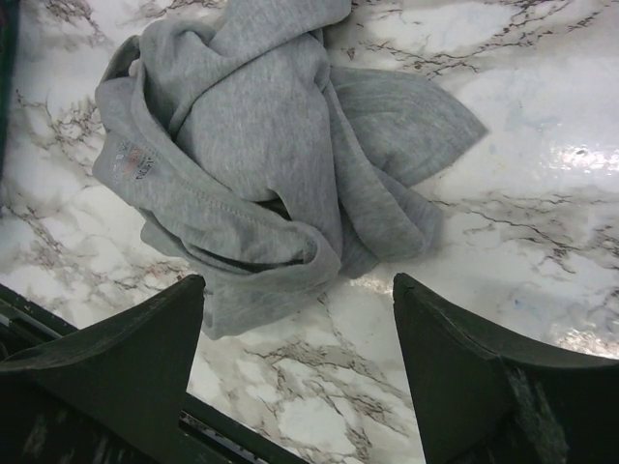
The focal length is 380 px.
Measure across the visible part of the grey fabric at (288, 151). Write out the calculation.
True size ≈ 17.0 cm
Edges: (197, 21), (370, 267)
Size in the image = √((370 − 197)² + (267 − 21)²) = 301 px
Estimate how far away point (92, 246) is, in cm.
35.6
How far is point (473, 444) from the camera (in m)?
0.076
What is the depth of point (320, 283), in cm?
19.0
